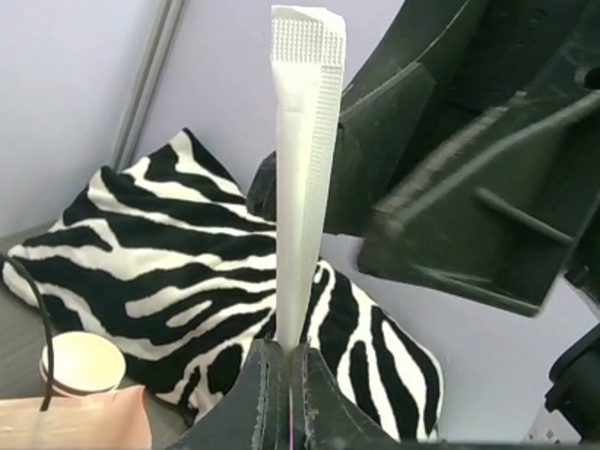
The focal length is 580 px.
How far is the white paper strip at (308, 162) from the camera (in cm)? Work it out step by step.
Real size ~ 6.4 cm
Edges: (308, 8), (308, 303)
Apparent size = 303 - 8 = 295 px
Distance from the camera = focal length * real size / apparent size = 580 * 6.4 / 295 = 12.6 cm
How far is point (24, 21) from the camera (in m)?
0.697
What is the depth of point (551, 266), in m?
0.161
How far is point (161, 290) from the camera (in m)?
0.749
